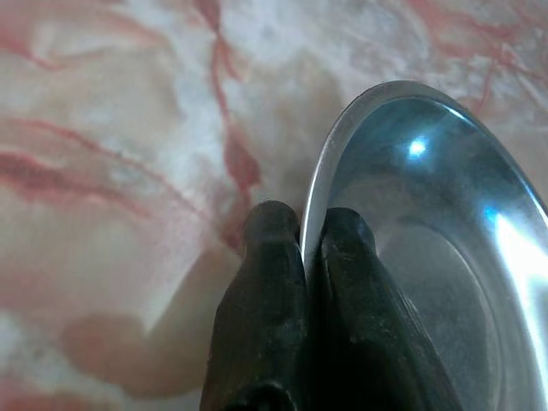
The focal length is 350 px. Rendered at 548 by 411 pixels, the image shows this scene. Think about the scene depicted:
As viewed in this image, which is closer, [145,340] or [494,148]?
[145,340]

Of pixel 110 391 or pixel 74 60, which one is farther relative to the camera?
pixel 74 60

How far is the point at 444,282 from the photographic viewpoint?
16.2 cm

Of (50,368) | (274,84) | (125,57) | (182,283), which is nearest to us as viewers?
(50,368)

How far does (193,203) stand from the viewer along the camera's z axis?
0.374 ft

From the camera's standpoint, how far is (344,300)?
0.06 m

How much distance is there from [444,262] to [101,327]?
0.15 metres

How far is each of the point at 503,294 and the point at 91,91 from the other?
204mm

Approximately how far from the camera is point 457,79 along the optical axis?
23.6cm

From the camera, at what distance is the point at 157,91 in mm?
124

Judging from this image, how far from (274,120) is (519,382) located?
0.16m

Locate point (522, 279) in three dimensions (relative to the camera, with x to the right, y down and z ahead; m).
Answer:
(0.126, 0.037, 0.177)

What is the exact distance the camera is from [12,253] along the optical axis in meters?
0.09

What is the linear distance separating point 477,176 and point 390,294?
0.14 meters

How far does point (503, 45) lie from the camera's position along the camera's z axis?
0.985 ft

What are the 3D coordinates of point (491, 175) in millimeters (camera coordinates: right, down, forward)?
(109, -15, 174)

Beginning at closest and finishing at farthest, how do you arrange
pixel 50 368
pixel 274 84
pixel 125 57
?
pixel 50 368, pixel 125 57, pixel 274 84

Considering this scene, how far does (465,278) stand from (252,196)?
118mm

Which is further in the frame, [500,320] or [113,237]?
[500,320]

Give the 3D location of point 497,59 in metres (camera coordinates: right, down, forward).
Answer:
(0.182, -0.120, 0.282)

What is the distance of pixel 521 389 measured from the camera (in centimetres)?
15.7

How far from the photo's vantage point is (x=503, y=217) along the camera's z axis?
0.18 metres

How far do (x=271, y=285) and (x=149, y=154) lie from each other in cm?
7.3
